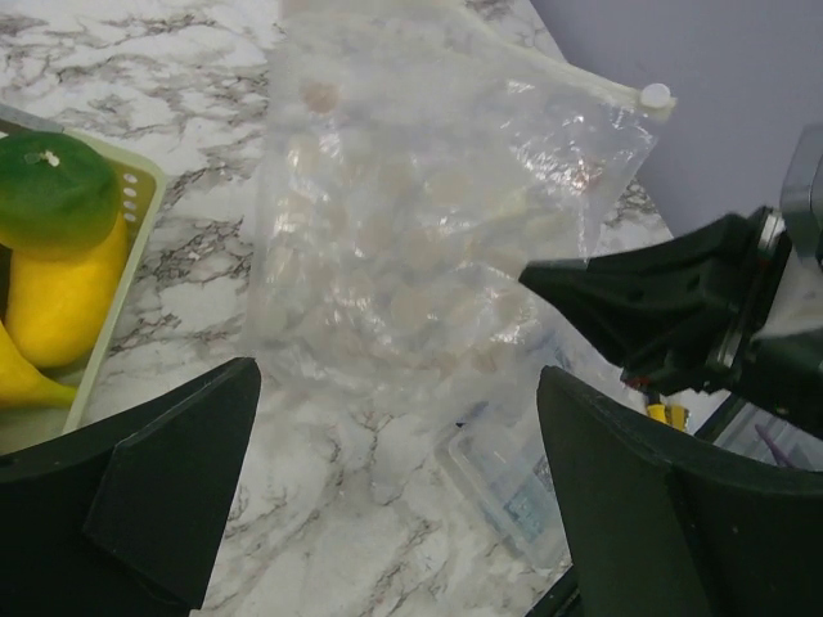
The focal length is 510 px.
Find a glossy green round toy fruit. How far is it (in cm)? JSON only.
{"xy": [58, 185], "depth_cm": 27.1}
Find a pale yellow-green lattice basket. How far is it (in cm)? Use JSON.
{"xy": [23, 427], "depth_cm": 31.4}
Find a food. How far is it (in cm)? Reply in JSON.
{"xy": [58, 298], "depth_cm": 30.1}
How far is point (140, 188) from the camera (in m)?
0.332
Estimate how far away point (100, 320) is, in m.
0.319
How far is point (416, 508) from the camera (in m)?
0.420
